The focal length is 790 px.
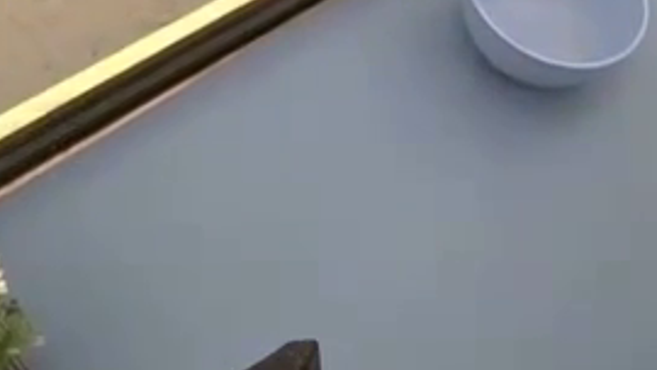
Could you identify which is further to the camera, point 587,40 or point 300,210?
point 587,40

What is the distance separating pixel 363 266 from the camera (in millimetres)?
569

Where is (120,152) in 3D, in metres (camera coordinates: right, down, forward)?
(-0.144, -0.022, 0.588)

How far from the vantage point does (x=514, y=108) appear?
652 mm

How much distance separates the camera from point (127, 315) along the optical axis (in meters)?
0.534

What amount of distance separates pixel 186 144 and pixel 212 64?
0.243 ft

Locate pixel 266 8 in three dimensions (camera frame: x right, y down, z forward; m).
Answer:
(-0.046, -0.139, 0.650)

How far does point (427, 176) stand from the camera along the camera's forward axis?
2.005 ft

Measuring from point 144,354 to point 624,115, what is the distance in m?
0.435

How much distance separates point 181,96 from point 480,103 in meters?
0.237

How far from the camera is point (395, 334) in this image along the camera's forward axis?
0.549 meters

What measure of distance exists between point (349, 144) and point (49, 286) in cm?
23.2

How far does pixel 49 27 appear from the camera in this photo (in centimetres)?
168.0

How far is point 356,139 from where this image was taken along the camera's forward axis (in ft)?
2.028

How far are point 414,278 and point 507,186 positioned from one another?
0.113 metres

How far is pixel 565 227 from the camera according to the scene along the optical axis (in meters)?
0.606

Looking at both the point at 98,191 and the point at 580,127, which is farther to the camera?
the point at 580,127

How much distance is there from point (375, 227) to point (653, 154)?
0.258 metres

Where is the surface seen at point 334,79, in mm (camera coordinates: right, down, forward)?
(7, -83, 641)

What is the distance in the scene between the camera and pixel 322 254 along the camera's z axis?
22.44 inches

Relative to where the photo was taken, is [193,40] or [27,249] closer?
[27,249]
